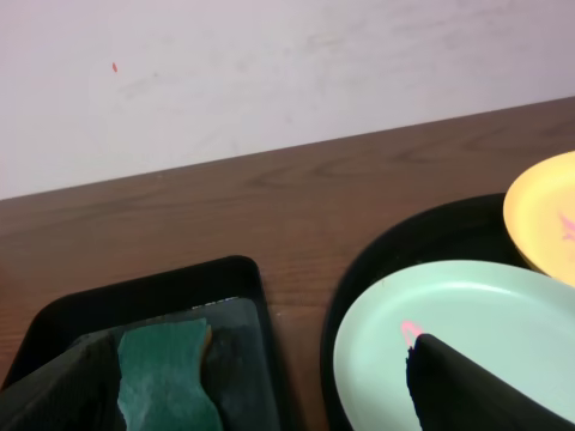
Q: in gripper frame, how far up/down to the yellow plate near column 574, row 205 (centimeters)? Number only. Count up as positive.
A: -6.7
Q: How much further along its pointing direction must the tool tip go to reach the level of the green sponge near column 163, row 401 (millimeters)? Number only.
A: 94
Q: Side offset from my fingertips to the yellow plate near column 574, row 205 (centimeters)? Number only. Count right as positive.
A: 27.0
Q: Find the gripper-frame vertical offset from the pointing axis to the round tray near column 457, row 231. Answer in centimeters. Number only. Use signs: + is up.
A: -10.1
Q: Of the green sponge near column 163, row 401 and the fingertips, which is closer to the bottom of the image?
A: the green sponge near column 163, row 401
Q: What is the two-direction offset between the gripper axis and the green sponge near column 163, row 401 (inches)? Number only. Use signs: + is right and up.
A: [-2.4, -5.4]
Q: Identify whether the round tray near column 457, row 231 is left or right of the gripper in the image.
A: right
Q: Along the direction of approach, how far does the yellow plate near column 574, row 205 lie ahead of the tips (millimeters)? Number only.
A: 235
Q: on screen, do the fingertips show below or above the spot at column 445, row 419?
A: above
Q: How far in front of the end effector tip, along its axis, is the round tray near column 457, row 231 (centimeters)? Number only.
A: 24.9
